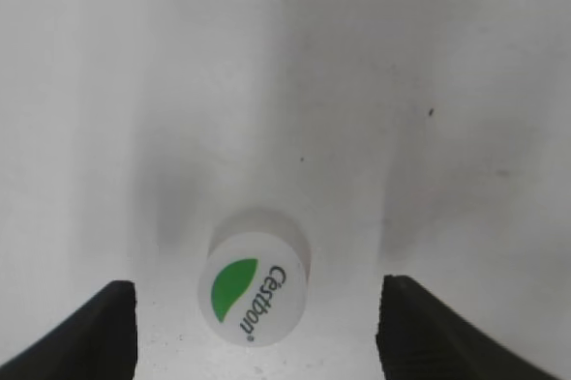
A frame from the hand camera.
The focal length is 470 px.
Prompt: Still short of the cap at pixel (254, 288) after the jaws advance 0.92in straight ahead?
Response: No

